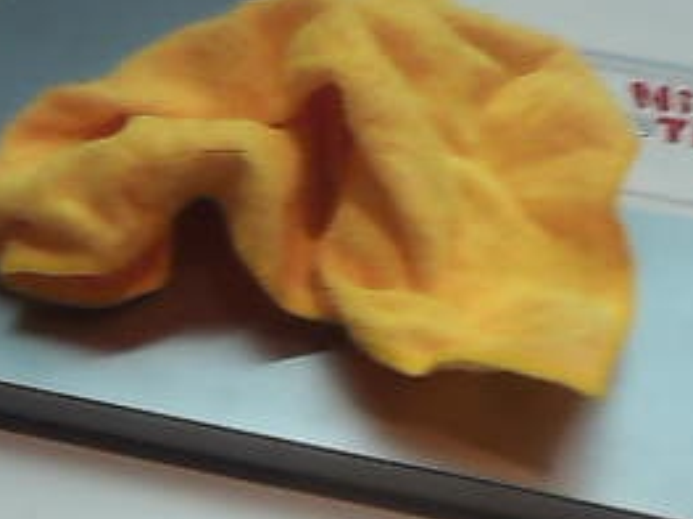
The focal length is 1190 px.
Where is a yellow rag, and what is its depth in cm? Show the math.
Location: (412, 162)
Endpoints: (47, 92), (615, 208)
Size in pixels = √((615 − 47)² + (208 − 92)²) = 580 px
Real size ≈ 18.0 cm
Distance = focal length × real size ÷ size in pixels = 1190 × 18.0 ÷ 580 = 36.9 cm
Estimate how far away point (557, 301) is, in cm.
35.6
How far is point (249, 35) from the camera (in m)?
0.37
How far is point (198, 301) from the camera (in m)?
0.38
